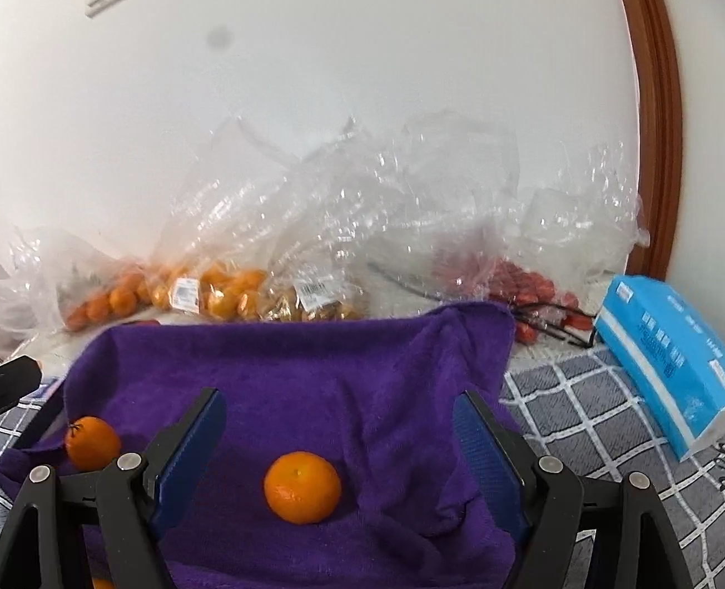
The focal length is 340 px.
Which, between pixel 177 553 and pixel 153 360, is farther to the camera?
pixel 153 360

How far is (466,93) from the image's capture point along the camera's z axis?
1.150ft

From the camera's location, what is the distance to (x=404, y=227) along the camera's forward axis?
27.9 centimetres

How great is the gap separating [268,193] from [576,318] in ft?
1.155

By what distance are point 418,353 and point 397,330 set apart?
0.031m

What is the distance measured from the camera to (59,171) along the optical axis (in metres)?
0.373

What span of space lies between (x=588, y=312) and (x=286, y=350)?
304mm

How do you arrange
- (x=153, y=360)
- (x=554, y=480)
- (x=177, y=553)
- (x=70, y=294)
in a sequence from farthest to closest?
(x=70, y=294) > (x=153, y=360) > (x=177, y=553) > (x=554, y=480)

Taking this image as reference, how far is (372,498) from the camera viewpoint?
6.44 inches

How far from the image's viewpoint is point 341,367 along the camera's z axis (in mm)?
265

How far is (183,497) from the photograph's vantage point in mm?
64

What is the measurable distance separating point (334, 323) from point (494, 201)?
0.520 feet

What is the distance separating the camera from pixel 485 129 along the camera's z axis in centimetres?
19.6

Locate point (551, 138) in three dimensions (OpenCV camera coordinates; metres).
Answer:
(0.251, -0.205, 0.367)

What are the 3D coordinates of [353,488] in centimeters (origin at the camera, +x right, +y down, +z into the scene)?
(-0.4, 10.9, 17.2)

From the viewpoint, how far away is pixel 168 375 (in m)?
0.266

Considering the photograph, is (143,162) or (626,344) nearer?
(626,344)

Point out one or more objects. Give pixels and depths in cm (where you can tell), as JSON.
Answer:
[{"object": "blue tissue pack", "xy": [678, 367]}, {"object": "stemmed mandarin", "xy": [92, 441], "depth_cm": 15.7}, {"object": "towel", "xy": [306, 367], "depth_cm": 27.0}]
